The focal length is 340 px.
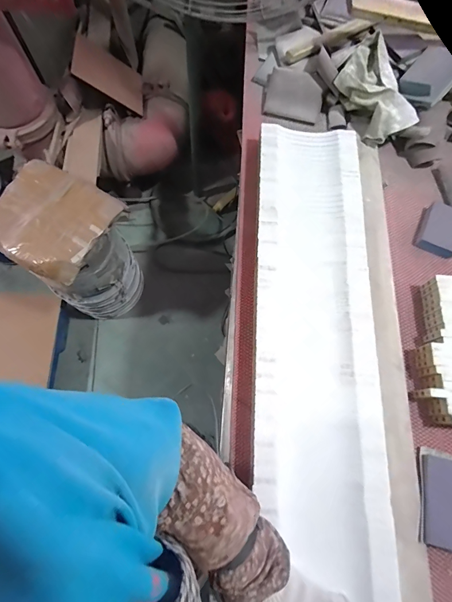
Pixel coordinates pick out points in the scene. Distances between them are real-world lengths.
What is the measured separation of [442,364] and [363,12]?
0.675m

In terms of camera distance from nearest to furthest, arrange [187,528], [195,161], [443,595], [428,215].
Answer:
[187,528] → [443,595] → [428,215] → [195,161]

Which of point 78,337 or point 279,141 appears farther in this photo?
point 78,337

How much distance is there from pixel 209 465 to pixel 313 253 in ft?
1.384

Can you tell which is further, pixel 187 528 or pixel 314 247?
pixel 314 247

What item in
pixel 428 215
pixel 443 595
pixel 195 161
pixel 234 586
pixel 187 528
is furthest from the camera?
pixel 195 161

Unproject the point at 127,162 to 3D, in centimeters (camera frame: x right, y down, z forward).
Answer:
(-35.0, -49.3, 119.5)

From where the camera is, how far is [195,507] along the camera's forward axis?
0.880 feet

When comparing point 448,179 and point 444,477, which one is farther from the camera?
point 448,179

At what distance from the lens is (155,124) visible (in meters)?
1.152

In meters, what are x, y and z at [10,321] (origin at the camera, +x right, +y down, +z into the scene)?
(-0.744, 0.070, 1.156)

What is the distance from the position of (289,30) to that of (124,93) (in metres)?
0.589

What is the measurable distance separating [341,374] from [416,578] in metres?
0.288

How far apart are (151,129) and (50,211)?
494 mm

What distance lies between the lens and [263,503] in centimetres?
46.0

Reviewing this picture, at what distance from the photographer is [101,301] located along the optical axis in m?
1.138

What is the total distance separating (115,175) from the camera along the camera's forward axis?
123.0cm

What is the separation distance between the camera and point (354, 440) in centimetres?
50.0

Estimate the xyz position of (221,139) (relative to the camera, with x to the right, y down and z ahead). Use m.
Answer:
(-0.020, -0.650, 1.347)

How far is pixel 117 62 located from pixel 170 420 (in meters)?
1.390

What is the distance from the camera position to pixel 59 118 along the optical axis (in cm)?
108.9

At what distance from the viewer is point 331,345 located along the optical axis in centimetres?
54.8

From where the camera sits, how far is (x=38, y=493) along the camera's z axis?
5.40 inches
